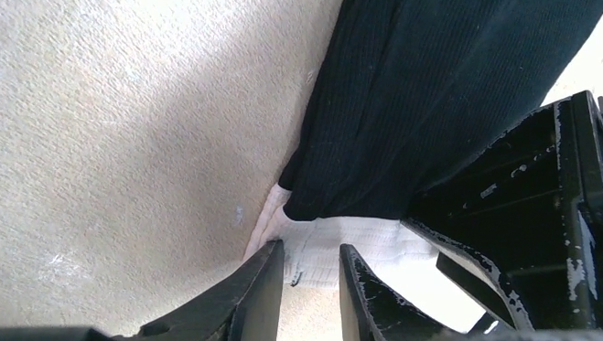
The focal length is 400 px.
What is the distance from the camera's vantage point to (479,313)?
0.945 ft

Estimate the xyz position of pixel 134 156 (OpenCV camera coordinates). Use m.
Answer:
(-0.048, -0.004, 0.117)

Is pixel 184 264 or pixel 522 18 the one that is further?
pixel 522 18

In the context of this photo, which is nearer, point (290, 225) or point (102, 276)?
point (102, 276)

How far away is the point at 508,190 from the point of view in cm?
12.7

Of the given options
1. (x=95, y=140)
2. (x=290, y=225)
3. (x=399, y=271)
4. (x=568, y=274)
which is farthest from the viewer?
(x=399, y=271)

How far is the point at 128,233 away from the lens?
12.5 cm

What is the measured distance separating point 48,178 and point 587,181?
5.47 inches

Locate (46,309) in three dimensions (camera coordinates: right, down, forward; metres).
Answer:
(-0.077, 0.042, 0.122)

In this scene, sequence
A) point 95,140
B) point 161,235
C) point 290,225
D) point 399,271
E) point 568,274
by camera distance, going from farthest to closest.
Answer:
point 399,271 > point 290,225 > point 161,235 > point 95,140 > point 568,274

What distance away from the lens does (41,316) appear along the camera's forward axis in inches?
4.81

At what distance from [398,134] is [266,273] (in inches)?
3.10

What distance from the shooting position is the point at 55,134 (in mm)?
105

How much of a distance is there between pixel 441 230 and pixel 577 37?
132mm

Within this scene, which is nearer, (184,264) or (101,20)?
(101,20)

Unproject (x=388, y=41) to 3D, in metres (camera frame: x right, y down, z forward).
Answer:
(0.030, -0.045, 0.136)

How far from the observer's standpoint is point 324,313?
0.19m

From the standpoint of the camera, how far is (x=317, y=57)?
133 mm

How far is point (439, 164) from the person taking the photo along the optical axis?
17.5 centimetres

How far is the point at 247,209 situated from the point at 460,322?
216 millimetres

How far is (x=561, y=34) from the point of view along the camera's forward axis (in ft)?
0.59

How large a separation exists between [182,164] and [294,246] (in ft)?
0.19
